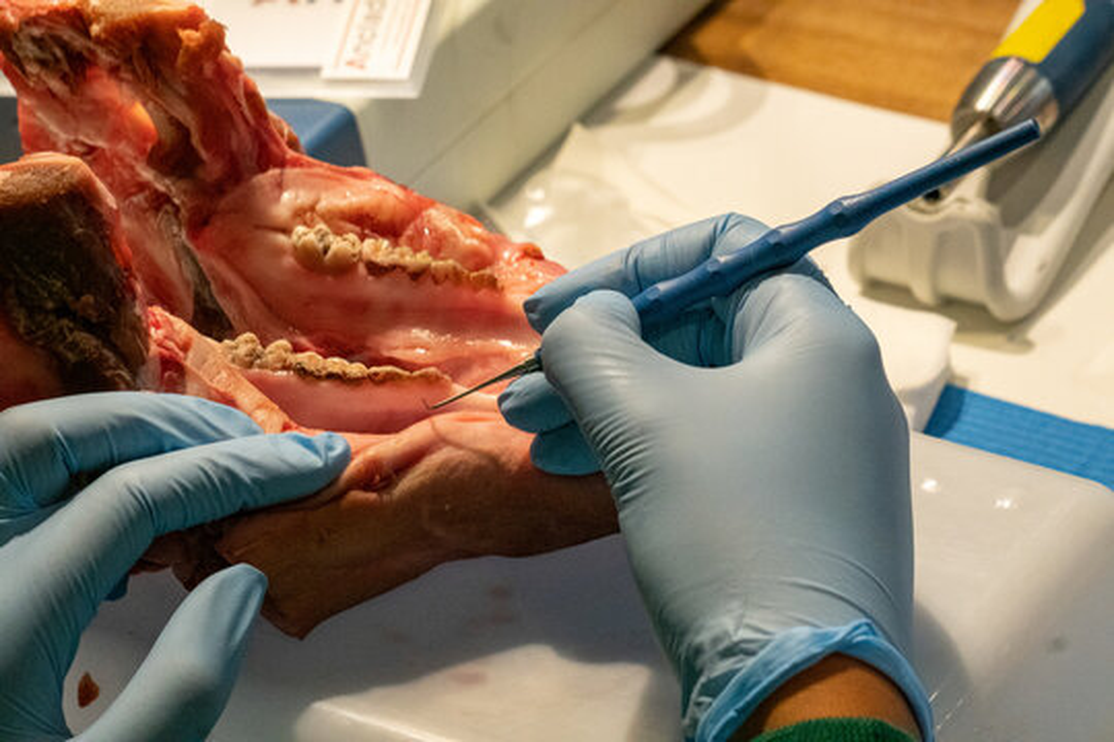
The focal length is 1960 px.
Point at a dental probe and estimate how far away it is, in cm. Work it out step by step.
Pixel: (797, 240)
Edges: (434, 409), (1036, 124)
Size in pixels = sqrt((1036 - 434)^2 + (409 - 124)^2) = 666 px
Real size ≈ 16.3 cm
Depth = focal length * real size / size in pixels = 1960 * 16.3 / 666 = 48.0 cm
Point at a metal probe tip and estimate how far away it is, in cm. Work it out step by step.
Pixel: (494, 380)
Edges: (430, 409), (539, 361)
Size in pixels = sqrt((539 - 430)^2 + (409 - 361)^2) = 119 px
Real size ≈ 3.0 cm
Depth = focal length * real size / size in pixels = 1960 * 3.0 / 119 = 49.4 cm
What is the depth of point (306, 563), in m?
0.502
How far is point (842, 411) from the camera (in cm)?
46.5
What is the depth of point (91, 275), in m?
0.497
